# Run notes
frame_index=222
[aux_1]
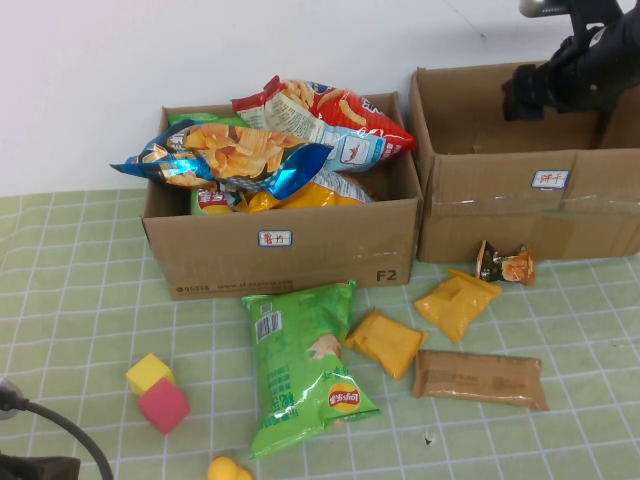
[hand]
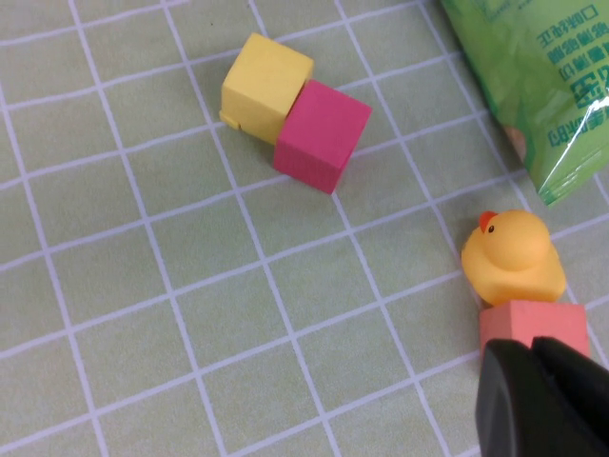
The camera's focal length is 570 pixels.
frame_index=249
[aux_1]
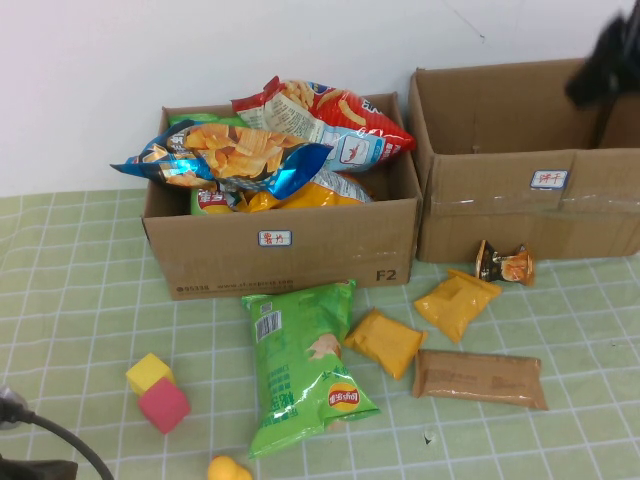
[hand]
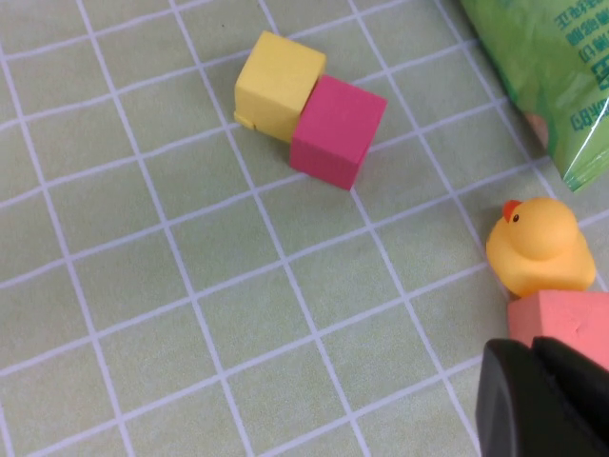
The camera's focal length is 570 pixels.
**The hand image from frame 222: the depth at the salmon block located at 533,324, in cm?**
26.7

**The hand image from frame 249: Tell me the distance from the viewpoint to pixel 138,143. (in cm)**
31.4

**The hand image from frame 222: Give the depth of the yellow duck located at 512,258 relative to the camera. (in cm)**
27.4

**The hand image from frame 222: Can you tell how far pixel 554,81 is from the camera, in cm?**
29.5

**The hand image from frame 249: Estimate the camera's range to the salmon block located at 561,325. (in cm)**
25.7

